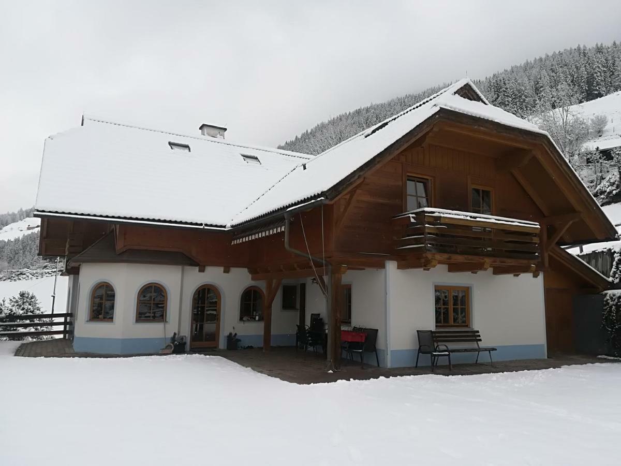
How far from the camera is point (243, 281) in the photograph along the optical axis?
14.5m

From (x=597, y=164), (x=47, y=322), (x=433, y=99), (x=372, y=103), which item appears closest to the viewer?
(x=433, y=99)

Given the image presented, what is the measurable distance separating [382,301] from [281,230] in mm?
2873

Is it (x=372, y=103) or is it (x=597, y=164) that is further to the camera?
(x=372, y=103)

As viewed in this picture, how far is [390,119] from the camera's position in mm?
13258

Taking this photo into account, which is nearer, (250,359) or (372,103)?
(250,359)

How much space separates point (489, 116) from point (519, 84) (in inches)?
1749

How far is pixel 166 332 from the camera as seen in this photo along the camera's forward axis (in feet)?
43.4

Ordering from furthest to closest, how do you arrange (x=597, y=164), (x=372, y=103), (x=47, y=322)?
(x=372, y=103) > (x=597, y=164) > (x=47, y=322)

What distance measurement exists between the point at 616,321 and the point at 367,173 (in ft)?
27.6

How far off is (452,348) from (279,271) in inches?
181

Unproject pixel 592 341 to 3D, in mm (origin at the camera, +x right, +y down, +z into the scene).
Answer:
(7868, 3027, 13758)

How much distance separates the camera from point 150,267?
13125 millimetres

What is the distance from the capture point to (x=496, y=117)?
37.2 feet

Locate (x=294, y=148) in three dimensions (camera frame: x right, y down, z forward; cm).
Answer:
(-158, -821, 4778)

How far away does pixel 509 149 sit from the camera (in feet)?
40.2

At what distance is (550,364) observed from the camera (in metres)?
11.6

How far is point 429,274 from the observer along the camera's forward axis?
11289mm

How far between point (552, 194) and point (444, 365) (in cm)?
540

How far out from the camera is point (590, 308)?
1384 centimetres

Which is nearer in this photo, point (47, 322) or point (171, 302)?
point (171, 302)

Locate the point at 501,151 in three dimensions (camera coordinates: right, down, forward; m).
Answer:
(4.82, -2.04, 12.43)

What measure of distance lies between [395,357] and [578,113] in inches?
1619
